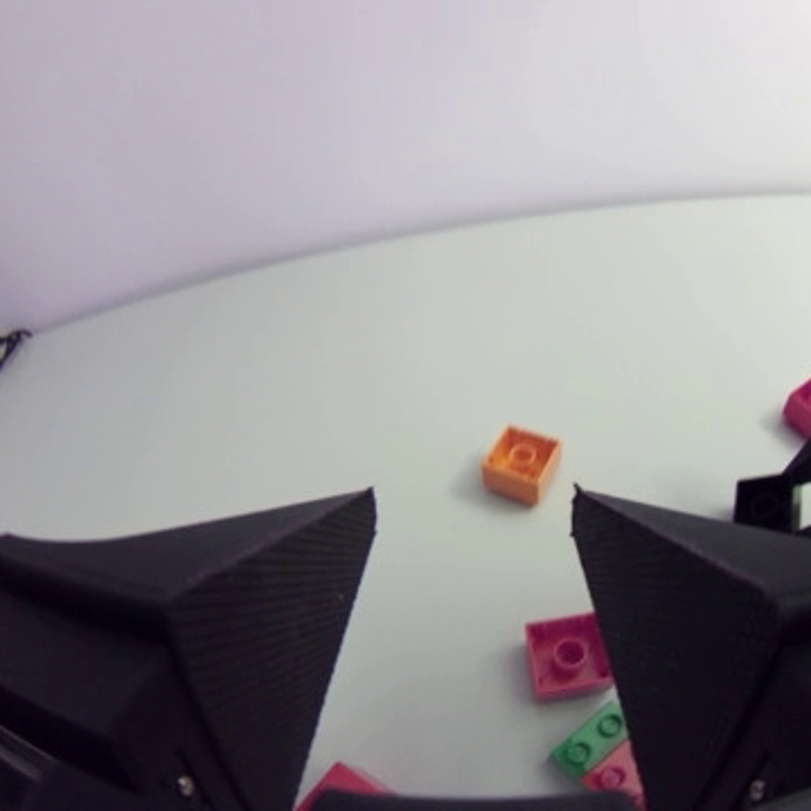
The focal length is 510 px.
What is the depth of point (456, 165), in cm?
51.8
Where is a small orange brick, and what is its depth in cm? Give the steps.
Position in the image: (521, 460)
Edges: (487, 453), (549, 474)
Size in the image = √((549 − 487)² + (474 − 453)²) = 65 px
True size ≈ 3.5 cm
Distance from the camera = focal length × true size ÷ size in the image = 510 × 3.5 ÷ 65 = 27.5 cm
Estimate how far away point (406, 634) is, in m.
0.209
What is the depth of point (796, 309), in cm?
37.3
